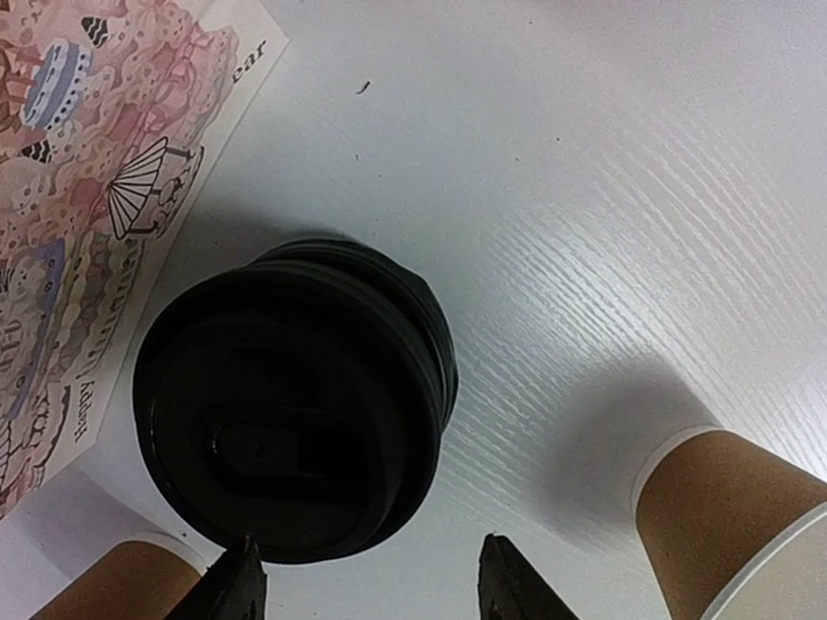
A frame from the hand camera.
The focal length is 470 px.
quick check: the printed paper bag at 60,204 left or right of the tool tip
Left
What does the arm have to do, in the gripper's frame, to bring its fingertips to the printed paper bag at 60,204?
0.079 m to the left, 0.073 m up, 0.038 m forward
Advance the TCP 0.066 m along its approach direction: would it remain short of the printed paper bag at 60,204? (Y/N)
N
